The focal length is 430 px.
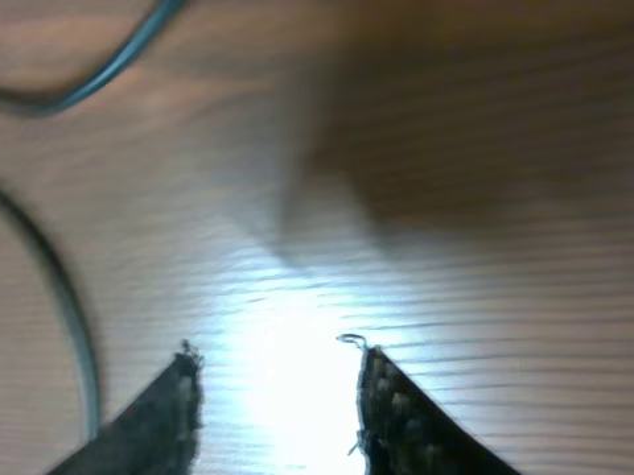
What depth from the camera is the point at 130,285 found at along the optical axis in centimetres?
14.8

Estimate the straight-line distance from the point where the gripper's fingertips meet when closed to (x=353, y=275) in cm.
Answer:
5.3

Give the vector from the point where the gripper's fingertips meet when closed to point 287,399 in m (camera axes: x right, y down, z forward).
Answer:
(0.000, 0.023, 0.057)

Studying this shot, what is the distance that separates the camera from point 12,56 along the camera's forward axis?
0.132 m

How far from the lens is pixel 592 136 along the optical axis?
120mm

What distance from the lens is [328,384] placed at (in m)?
0.148

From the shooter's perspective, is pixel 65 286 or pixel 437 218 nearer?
pixel 437 218

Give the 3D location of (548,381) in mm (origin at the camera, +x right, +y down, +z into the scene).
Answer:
(70, 44, 139)

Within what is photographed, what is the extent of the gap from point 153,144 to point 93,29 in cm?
4.0

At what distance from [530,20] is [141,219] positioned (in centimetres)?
12.7

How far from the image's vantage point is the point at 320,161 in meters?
0.130

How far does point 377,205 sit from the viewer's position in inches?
5.17

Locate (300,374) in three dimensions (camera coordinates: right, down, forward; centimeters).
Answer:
(-0.6, 4.7, 14.8)

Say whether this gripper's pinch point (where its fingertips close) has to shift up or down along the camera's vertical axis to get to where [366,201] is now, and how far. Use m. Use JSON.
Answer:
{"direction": "up", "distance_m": 0.045}

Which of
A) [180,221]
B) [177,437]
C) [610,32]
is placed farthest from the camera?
[180,221]

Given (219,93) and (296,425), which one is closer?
(219,93)

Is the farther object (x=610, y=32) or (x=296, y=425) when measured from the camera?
(x=296, y=425)

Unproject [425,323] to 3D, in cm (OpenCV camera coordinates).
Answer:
(3.4, 2.7, 13.8)

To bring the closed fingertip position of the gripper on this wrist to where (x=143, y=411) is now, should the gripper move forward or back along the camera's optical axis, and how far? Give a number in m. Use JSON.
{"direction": "back", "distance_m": 0.023}

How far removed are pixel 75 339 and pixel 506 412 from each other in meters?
0.154

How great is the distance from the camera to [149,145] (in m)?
0.135

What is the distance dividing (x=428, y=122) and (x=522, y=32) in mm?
31

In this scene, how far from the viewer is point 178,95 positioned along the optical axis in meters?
0.130

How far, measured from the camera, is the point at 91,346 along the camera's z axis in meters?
0.156

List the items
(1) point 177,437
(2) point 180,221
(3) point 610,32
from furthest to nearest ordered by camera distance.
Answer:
(2) point 180,221
(3) point 610,32
(1) point 177,437

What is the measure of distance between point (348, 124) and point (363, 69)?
0.052ft
